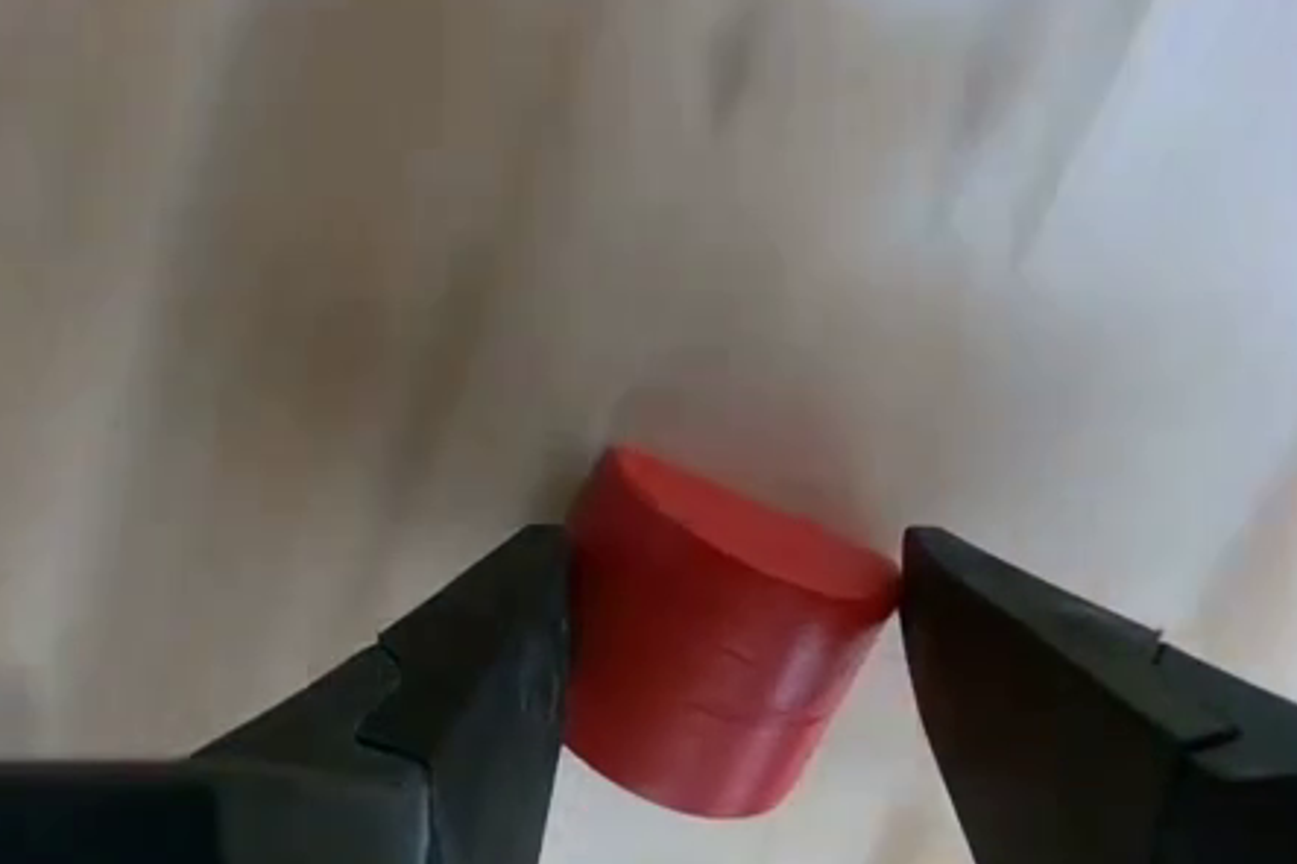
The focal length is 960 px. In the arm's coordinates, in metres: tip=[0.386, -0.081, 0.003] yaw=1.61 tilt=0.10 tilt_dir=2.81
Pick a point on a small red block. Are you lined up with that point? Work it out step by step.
Small red block: at (721, 657)
Going straight down, the gripper lands at: (743, 561)
Error right in the picture ≈ -0.003 m
Error up in the picture ≈ -0.005 m
Picture right, in the arm's axes = (cos(yaw), sin(yaw)) = (cos(1.61), sin(1.61)) = (-0.039, 0.999)
Picture up, in the arm's axes = (-sin(yaw), cos(yaw)) = (-0.999, -0.039)
Move = error right · picture right + error up · picture up = -0.003 · (-0.039, 0.999) + (-0.005) · (-0.999, -0.039) = (0.005, -0.003) m
Target = tip + move = (0.386, -0.081) + (0.005, -0.003) = (0.391, -0.084) m
Length of the move = √(0.005² + (-0.003)²) = 0.006 m
Lined up (within 0.02 m)? 0.006 < 0.02, so yes
